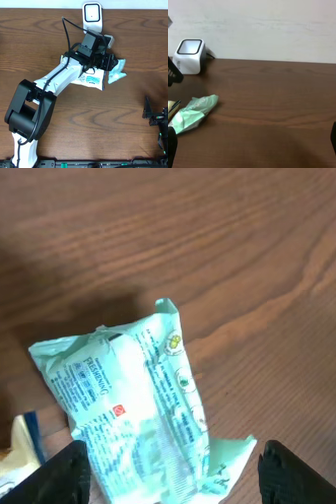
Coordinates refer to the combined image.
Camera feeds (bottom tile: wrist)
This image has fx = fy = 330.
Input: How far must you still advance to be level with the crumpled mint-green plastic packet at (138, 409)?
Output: Something like 5.4 centimetres.
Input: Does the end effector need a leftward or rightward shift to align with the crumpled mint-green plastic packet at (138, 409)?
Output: Left!
